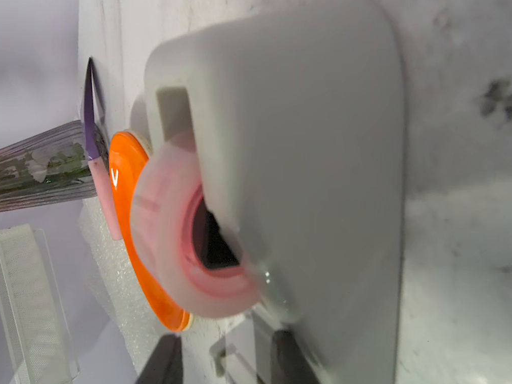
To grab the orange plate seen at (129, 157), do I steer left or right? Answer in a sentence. With the gripper as reference, the orange plate seen at (129, 157) sits to the left.
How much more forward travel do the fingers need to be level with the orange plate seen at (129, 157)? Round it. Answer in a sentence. Counting only the direction the gripper points, the orange plate seen at (129, 157) is ahead of the jaw tips by 19 centimeters.
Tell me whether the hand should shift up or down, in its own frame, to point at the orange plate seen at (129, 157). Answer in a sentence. To aim directly at the orange plate seen at (129, 157), the end effector must shift, in its own frame, down.
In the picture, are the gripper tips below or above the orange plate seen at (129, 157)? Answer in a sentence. The gripper tips appear below the orange plate seen at (129, 157) in the picture.
